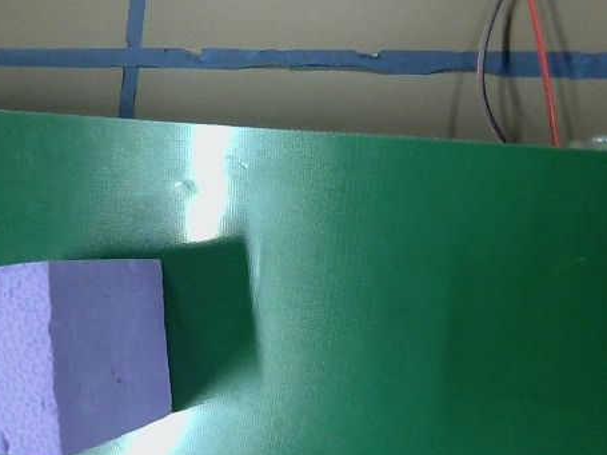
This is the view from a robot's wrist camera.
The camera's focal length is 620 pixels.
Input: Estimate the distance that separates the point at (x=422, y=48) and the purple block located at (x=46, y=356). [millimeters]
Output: Around 191 mm.
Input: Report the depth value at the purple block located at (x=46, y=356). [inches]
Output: 6.9 in from the camera.
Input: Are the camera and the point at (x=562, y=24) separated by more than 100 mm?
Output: Yes.
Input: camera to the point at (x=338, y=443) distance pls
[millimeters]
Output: Around 204 mm.
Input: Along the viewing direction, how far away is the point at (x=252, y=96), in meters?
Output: Looks like 0.294 m.
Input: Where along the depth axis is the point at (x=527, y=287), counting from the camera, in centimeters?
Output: Around 18.4 cm.
